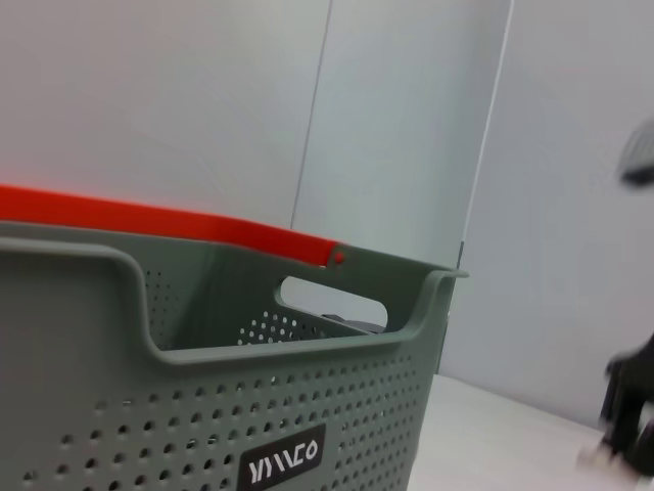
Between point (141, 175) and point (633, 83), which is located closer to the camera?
point (141, 175)

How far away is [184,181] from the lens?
535mm

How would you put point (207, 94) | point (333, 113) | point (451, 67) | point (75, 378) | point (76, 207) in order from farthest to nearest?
point (451, 67), point (333, 113), point (207, 94), point (76, 207), point (75, 378)

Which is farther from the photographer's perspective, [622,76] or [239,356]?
[622,76]

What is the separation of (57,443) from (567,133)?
826 mm

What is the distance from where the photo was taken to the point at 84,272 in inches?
7.59

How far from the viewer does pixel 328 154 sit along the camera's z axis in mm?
675

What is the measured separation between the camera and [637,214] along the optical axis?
0.82 metres

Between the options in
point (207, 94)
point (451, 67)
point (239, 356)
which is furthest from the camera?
point (451, 67)

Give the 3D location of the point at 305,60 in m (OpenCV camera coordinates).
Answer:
(-0.016, -0.187, 0.617)

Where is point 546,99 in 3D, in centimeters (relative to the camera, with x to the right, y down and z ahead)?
(31.8, -21.3, 88.9)

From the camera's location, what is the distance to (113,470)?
21.8 cm

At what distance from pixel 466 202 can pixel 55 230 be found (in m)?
0.64

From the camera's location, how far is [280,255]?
0.53 meters

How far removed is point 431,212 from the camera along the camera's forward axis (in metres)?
0.87

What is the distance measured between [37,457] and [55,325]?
4.3cm

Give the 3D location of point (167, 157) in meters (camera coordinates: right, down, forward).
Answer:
(-0.128, -0.077, 0.517)

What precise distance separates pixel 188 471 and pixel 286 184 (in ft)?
1.37

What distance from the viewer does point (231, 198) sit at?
580 mm

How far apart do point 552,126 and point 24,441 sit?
840 millimetres

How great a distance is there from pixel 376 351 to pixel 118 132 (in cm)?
27.6

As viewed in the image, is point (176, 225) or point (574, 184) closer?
point (176, 225)

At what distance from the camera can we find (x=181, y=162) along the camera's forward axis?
0.53m
